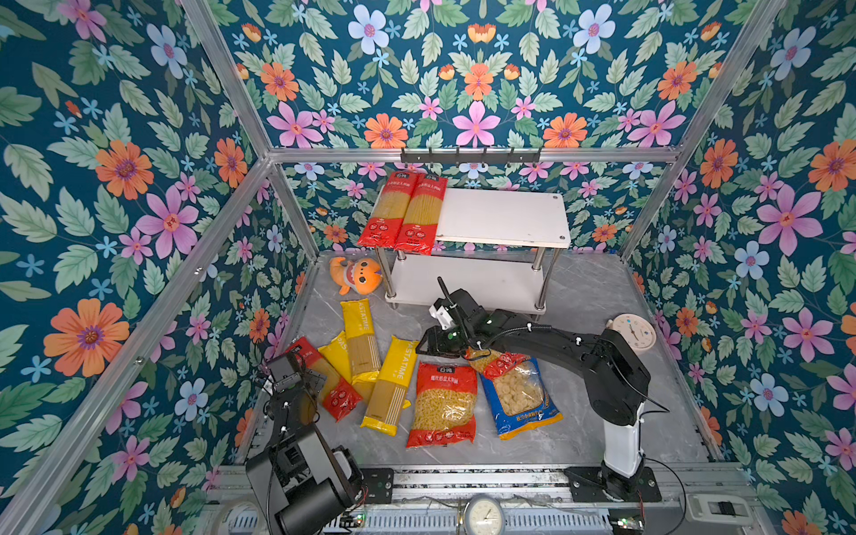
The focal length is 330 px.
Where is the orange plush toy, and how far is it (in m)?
(364, 275), 1.052 m
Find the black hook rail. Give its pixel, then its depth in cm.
(430, 157), 93.9 cm
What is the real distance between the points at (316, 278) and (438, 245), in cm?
46.3
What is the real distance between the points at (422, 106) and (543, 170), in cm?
41.0
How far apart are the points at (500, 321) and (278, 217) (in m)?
0.821
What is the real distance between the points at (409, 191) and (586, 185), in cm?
57.7
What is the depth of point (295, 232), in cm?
116.2
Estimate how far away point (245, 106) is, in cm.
83.4
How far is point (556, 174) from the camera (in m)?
1.020
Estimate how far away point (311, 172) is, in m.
1.008
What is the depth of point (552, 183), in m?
1.042
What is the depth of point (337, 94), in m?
0.830
